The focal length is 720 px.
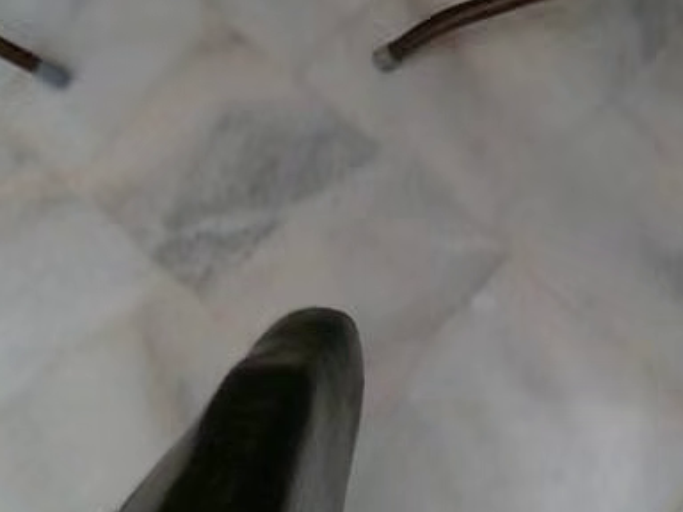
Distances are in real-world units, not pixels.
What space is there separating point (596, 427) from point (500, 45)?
425mm

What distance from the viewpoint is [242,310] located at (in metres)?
0.728

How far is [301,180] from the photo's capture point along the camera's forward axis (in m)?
0.765

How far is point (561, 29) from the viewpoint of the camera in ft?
2.565

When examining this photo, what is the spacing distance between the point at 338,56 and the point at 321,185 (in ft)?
0.534

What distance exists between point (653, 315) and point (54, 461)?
592mm

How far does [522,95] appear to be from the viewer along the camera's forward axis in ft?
2.475

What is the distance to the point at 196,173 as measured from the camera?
0.798 m

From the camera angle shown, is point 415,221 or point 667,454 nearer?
point 667,454

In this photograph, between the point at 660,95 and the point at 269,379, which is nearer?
the point at 269,379

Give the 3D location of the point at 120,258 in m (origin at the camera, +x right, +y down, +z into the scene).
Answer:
(-0.228, 0.004, 0.781)

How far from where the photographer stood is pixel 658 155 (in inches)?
27.87

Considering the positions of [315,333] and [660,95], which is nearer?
[315,333]

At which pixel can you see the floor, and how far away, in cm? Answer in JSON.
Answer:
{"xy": [450, 182], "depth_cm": 72.7}

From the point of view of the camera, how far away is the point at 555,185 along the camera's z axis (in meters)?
0.704

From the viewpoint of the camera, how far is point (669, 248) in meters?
0.661

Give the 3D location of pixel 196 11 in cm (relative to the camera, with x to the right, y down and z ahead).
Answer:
(-16.5, -28.3, 87.5)

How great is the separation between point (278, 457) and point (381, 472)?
0.611 meters
